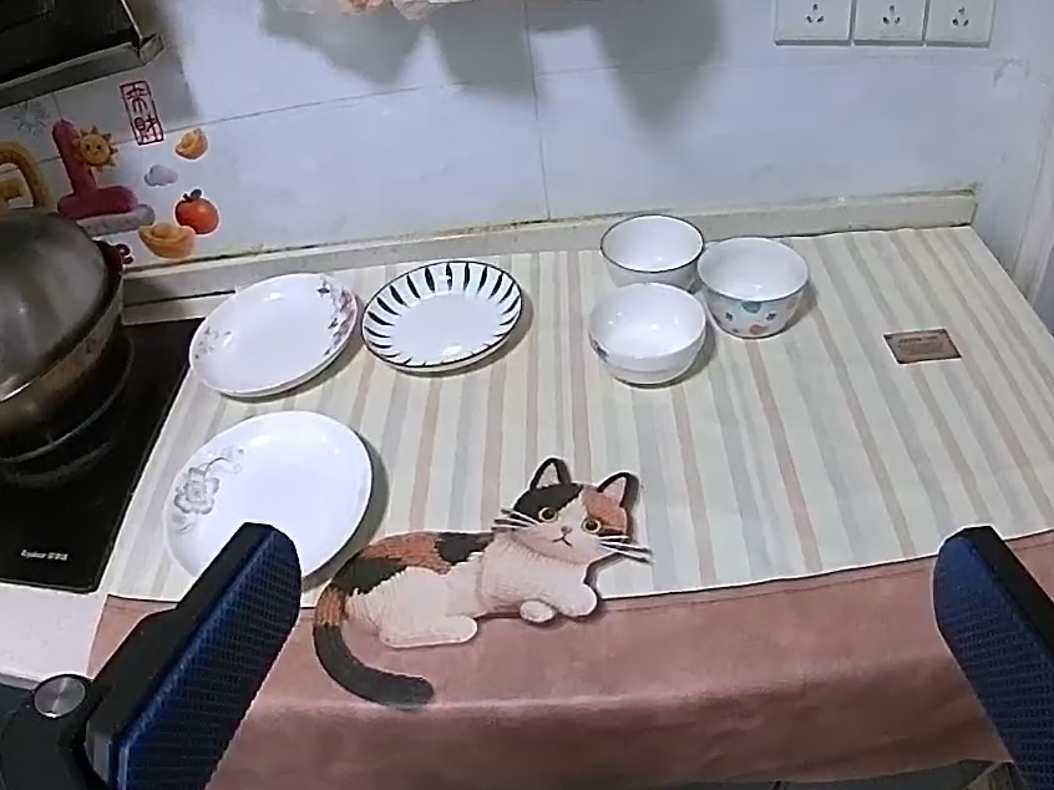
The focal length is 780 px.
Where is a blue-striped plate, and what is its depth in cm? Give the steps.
Location: (442, 317)
Opposite edges: (363, 340), (525, 294)
Span in the image = √((525 − 363)² + (340 − 294)²) = 168 px
Physical span ≈ 18.5 cm
Depth = focal length × physical span / span in the image = 780 × 18.5 / 168 = 85.9 cm
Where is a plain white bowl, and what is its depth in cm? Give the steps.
Location: (652, 251)
Opposite edges: (599, 245), (701, 254)
Span in the image = √((701 − 599)² + (254 − 245)²) = 102 px
Physical span ≈ 11.3 cm
Depth = focal length × physical span / span in the image = 780 × 11.3 / 102 = 86.4 cm
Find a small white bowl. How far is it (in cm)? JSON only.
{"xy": [648, 332], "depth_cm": 77.2}
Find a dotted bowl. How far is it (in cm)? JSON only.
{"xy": [751, 285], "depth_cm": 82.9}
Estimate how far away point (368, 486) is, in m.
0.621
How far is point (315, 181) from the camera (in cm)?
84.5
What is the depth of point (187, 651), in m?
0.080
